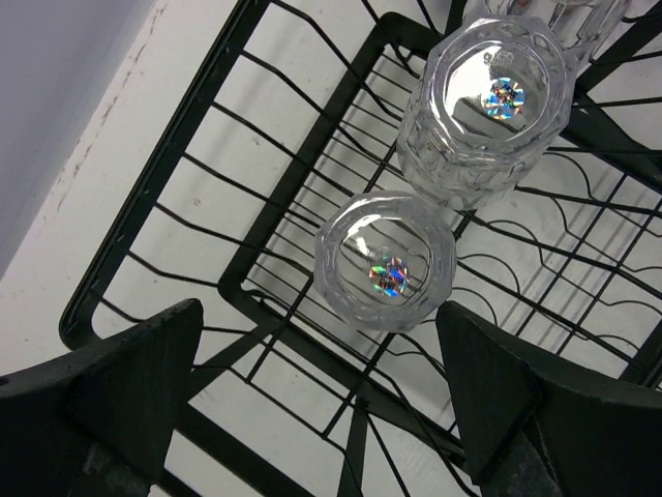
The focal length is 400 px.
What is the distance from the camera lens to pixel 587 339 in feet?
1.189

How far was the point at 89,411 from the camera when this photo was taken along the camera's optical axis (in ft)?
0.265

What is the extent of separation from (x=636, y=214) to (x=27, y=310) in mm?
647

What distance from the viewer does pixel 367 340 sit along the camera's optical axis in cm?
39.5

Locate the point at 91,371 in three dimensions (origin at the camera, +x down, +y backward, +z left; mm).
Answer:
(24, -82, 50)

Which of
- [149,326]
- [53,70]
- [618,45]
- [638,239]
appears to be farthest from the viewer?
[53,70]

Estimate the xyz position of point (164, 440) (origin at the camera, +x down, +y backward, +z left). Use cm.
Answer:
(5.6, -11.9, 5.1)

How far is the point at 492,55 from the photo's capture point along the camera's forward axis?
129 mm

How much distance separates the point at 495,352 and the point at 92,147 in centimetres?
48.8

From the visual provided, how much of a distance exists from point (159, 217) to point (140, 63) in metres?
0.169

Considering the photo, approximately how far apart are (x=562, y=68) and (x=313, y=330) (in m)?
0.328

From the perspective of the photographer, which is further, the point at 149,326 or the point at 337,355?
the point at 337,355

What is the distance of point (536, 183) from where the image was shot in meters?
0.367

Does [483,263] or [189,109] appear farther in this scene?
[483,263]

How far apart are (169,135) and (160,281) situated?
0.986 ft

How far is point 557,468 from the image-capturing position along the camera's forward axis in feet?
0.240

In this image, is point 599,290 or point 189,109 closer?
point 189,109

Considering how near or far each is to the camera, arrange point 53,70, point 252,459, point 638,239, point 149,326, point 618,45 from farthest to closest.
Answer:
point 53,70 → point 638,239 → point 618,45 → point 252,459 → point 149,326

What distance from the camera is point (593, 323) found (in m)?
0.364

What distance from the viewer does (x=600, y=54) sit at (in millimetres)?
224

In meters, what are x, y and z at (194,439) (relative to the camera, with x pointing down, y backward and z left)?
(0.080, -0.170, 0.060)

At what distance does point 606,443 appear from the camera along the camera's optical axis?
0.197 feet

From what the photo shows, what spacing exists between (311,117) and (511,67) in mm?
300
